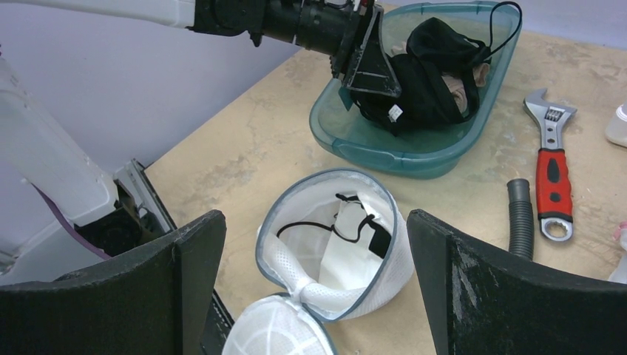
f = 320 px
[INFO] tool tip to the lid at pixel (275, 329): 27 cm
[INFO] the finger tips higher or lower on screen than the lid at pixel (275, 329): higher
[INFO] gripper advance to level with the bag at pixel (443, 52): 37 cm
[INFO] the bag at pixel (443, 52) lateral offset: right by 19 cm
